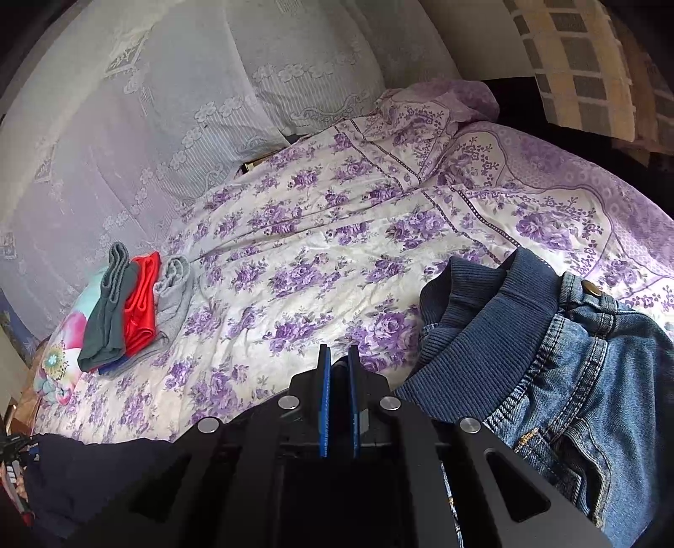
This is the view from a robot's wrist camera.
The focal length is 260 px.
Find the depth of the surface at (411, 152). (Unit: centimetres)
It's 36.0 cm away.
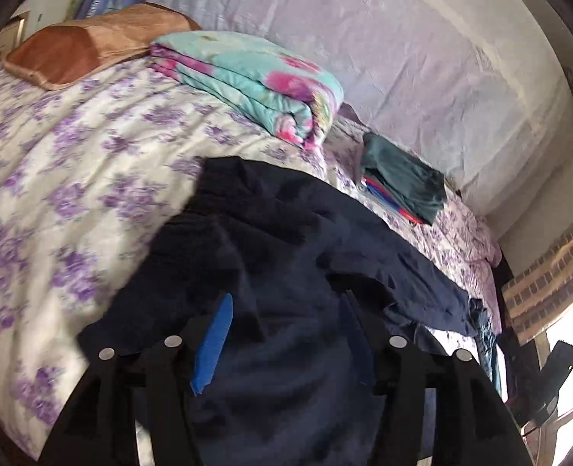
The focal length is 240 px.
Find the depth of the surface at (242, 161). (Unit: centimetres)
It's 28.4 cm away.
